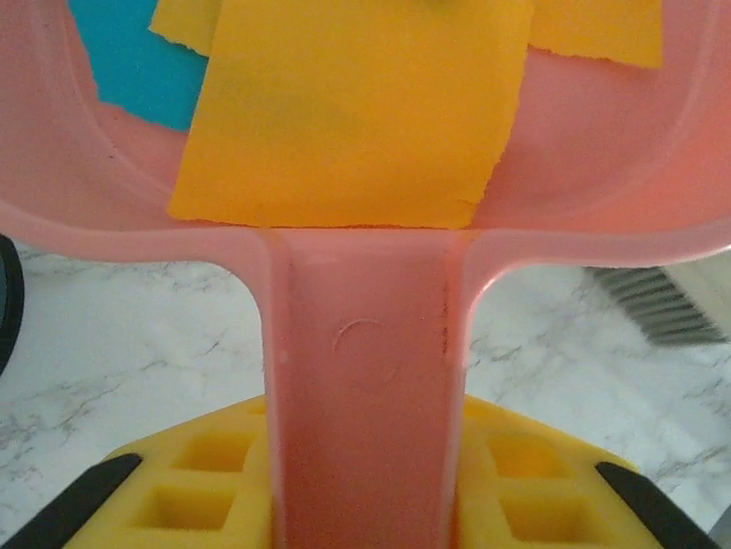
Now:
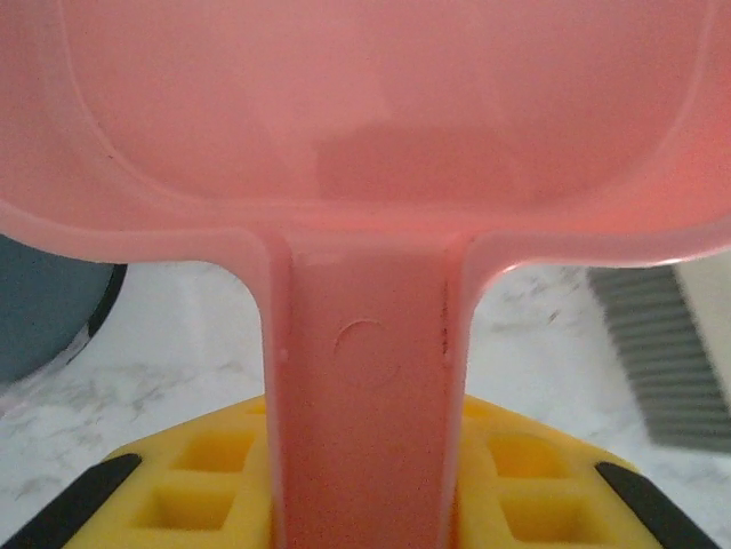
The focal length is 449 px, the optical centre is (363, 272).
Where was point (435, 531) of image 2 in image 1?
on the gripper
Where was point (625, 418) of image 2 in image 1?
[573, 316]
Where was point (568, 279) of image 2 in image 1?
hidden
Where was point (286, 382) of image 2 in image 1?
on the gripper
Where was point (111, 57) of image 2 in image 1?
out of view
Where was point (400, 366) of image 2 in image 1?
moved
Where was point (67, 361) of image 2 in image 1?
out of view
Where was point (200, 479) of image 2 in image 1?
on the gripper
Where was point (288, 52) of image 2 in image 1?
out of view
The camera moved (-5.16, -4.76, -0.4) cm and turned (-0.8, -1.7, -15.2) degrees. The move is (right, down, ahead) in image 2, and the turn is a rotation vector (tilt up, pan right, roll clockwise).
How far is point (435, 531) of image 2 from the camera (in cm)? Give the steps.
Same point in image 1: it moves with the camera, so can't triangulate
Depth ≈ 6.0 cm
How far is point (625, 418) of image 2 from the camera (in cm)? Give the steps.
Same point in image 1: (573, 316)
Lens distortion: small
Corrected for the turn = (573, 316) rotated by (0.8, 1.7, 15.2) degrees = (570, 366)
Parallax in x = 570 - 625 = -55 px
Pixels from centre = 570 - 363 = 207 px
Depth = (focal length * move right - pixels from centre * move ahead) / parallax = (449 * (-5.16) - 207 * (-0.4)) / (-55) = (-2316.84 - (-82.8)) / (-55) = -2234.04 / (-55) = 40.6 cm
